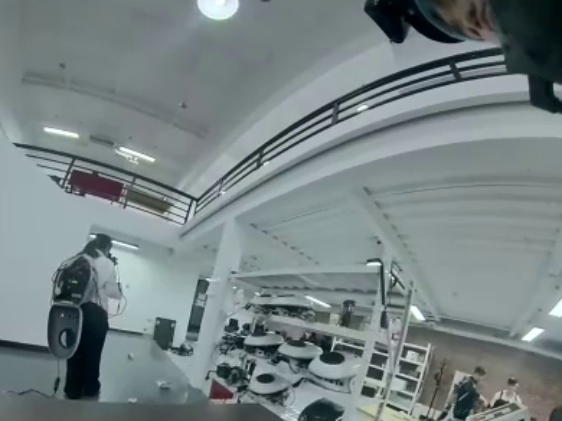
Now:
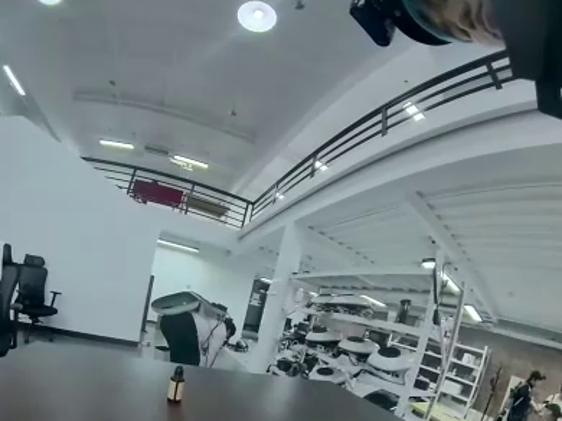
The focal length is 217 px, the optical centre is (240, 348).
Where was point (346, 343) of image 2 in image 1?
[286, 348]
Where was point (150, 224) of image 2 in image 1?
[83, 218]
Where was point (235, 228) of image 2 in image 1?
[177, 225]
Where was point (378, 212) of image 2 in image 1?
[323, 210]
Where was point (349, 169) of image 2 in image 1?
[293, 161]
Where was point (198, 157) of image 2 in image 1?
[145, 151]
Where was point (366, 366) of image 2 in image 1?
[308, 374]
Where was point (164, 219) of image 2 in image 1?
[100, 214]
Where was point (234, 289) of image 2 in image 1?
[176, 289]
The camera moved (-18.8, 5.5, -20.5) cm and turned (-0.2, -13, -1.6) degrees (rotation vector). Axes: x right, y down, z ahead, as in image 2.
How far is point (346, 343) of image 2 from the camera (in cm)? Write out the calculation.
Same point in image 1: (286, 348)
Lens distortion: too large to triangulate
Estimated depth ~ 192.2 cm
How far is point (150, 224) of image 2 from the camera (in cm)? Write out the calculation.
Same point in image 1: (83, 218)
Lens distortion: too large to triangulate
Estimated depth ~ 309.2 cm
